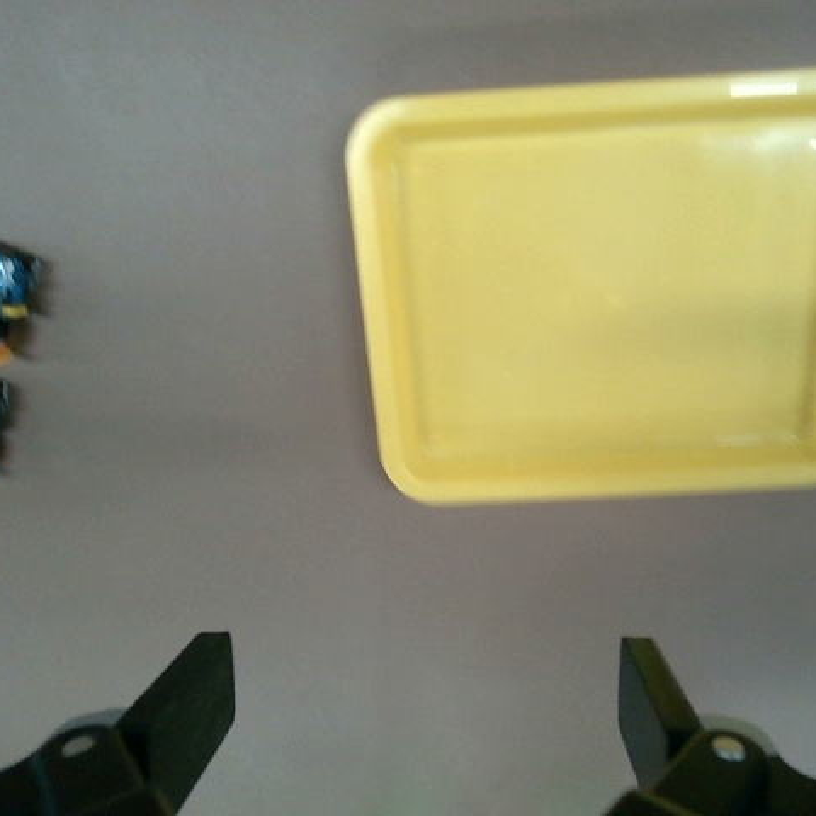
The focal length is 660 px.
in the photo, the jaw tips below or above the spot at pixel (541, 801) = above
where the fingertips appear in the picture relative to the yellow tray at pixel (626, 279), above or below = below
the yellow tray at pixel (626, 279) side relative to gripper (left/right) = right
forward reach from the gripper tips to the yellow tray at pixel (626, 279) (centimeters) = 29.1
